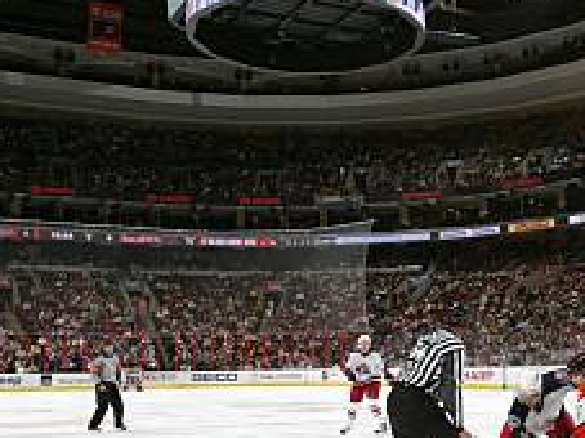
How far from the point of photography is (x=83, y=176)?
126 feet

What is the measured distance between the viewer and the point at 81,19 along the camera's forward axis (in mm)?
37085

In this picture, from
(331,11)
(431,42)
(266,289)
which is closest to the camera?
(331,11)

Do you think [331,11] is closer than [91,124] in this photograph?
Yes

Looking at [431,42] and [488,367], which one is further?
[431,42]

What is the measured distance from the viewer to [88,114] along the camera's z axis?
4048 cm

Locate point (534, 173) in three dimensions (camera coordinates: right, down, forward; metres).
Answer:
(9.15, -1.70, 35.14)

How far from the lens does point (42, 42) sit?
38.2 metres

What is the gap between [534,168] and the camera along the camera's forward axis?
3559 cm

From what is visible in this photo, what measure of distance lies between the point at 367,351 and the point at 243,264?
41.5 feet

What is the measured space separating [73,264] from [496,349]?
12.0 metres

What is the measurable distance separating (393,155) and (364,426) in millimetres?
25669

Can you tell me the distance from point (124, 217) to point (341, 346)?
14.9 m

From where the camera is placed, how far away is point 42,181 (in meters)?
37.8

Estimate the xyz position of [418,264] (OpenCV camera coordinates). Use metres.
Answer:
(5.15, 1.84, 38.41)

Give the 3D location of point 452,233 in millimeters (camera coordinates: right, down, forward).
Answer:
(6301, 566, 37050)

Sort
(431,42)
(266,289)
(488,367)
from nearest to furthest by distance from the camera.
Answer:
1. (488,367)
2. (266,289)
3. (431,42)

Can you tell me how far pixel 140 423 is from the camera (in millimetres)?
15952

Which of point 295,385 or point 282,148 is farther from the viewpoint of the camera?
point 282,148

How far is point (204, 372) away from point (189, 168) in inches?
533

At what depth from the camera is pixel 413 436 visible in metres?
6.54

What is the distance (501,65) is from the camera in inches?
1448

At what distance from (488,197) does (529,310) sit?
6.11 m
